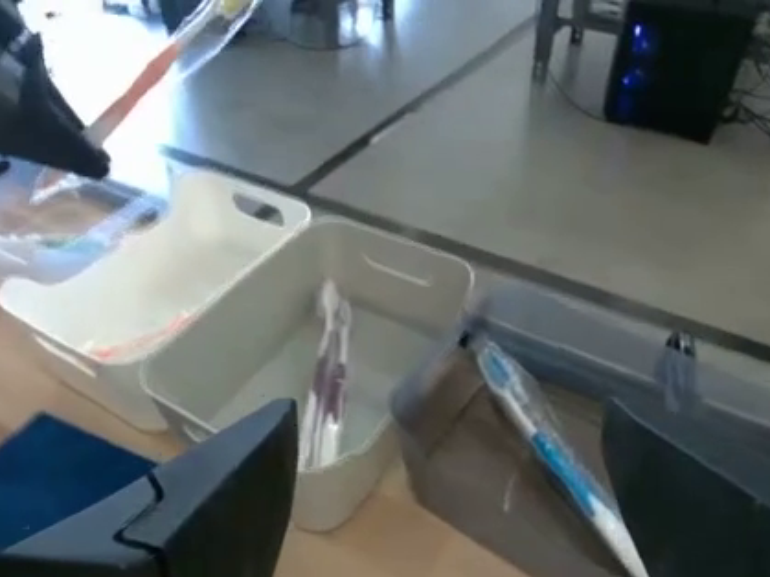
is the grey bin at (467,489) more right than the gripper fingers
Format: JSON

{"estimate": true}

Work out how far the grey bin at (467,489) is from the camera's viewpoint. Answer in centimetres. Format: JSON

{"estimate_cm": 32.1}

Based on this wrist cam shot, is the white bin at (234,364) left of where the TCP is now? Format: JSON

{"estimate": true}

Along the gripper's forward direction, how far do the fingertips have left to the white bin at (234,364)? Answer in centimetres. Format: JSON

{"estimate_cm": 28.6}

